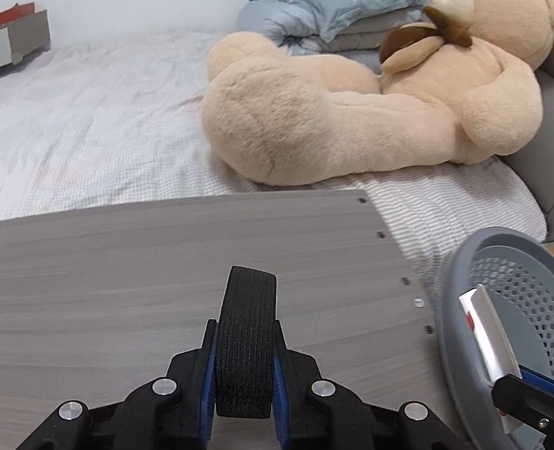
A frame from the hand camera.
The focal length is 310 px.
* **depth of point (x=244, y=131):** 34.5 centimeters.
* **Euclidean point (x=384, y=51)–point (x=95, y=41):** 141.4 centimeters.
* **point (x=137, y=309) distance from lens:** 18.4 centimeters.
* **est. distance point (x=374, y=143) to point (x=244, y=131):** 22.8 centimeters.
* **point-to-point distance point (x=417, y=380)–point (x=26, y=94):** 115.9 centimeters.
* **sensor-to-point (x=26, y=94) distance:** 67.6 centimeters.
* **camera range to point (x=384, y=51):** 65.5 centimeters.
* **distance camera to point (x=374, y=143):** 46.4 centimeters.
